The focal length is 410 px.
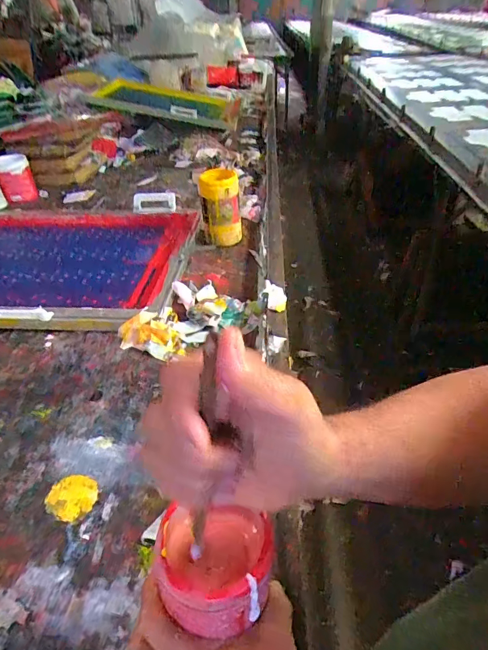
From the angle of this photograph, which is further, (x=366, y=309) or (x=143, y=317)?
(x=366, y=309)

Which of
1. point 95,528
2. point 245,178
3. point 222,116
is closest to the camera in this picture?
point 95,528

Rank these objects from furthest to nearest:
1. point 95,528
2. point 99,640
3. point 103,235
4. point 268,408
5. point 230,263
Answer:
point 103,235, point 230,263, point 95,528, point 99,640, point 268,408

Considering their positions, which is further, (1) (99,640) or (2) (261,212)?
(2) (261,212)

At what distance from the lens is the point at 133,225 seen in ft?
3.968

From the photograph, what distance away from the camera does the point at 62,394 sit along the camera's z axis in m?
0.673

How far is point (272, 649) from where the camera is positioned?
1.029 ft

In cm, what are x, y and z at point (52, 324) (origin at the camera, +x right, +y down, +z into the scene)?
(-37.3, -0.2, 79.8)

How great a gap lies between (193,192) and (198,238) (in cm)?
41.2

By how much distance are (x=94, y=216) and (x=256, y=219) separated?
0.480 meters

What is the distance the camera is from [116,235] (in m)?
1.157

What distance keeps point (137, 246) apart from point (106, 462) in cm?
67.3

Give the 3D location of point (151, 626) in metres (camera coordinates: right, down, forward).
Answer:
(-0.071, 0.230, 0.313)

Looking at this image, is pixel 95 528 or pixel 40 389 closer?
pixel 95 528

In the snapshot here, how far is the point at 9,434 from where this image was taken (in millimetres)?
611

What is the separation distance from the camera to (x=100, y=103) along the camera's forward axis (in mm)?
2360

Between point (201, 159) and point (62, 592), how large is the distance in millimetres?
1602

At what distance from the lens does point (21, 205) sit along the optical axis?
4.868 ft

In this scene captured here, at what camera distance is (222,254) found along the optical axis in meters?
1.026

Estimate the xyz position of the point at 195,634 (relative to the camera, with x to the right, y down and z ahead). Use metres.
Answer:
(-0.037, 0.237, 0.313)

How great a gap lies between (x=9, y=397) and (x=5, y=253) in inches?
23.73

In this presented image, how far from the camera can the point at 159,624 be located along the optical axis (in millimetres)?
314

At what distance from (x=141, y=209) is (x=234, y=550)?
3.639ft
